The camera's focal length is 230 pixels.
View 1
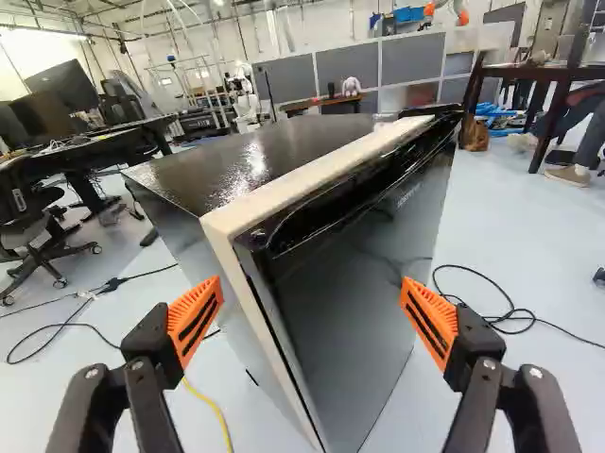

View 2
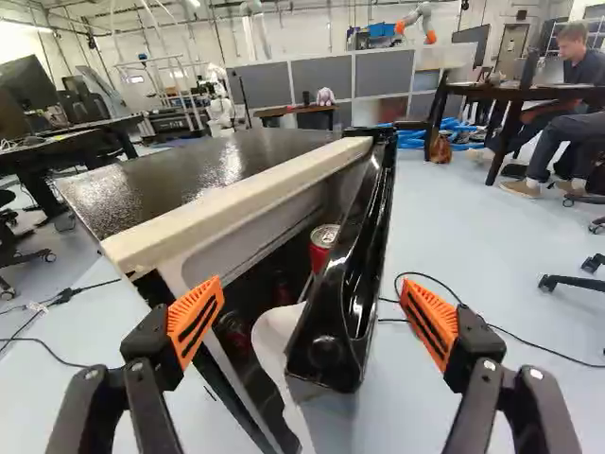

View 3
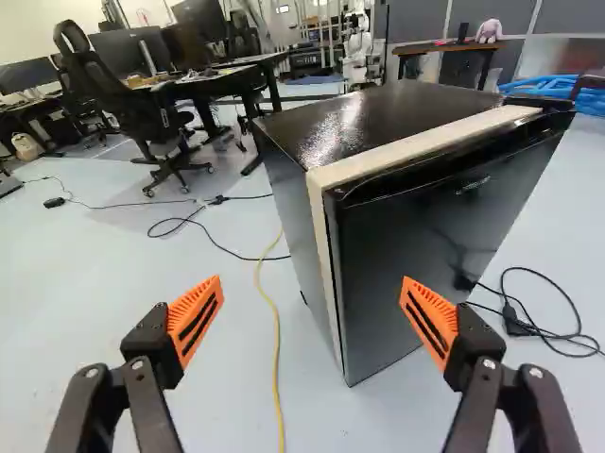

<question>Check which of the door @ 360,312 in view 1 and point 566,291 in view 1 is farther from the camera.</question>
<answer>point 566,291 in view 1</answer>
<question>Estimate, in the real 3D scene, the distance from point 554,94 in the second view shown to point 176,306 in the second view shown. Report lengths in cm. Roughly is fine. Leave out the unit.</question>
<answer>260</answer>
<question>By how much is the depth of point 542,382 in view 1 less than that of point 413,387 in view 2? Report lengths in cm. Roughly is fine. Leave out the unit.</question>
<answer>68</answer>
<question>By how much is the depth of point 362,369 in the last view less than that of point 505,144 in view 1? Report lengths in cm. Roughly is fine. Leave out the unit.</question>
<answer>182</answer>
